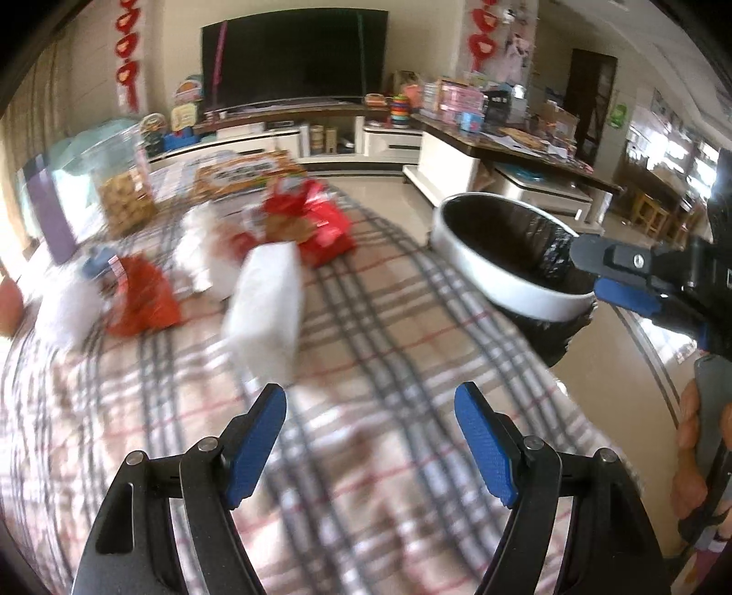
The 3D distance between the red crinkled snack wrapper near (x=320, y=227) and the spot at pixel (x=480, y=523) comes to 21.9 centimetres.
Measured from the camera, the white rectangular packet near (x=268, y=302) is 13.7 centimetres away.
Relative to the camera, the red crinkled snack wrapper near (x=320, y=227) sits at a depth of 20.7 centimetres.
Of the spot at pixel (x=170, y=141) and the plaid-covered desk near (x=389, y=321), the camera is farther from the spot at pixel (x=170, y=141).
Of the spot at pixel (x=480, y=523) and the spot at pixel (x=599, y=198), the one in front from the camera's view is the spot at pixel (x=480, y=523).
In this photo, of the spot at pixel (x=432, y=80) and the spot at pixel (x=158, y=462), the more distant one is the spot at pixel (x=432, y=80).
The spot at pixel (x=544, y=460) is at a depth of 6.1 centimetres.
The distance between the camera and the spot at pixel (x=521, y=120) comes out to 117.8 centimetres.
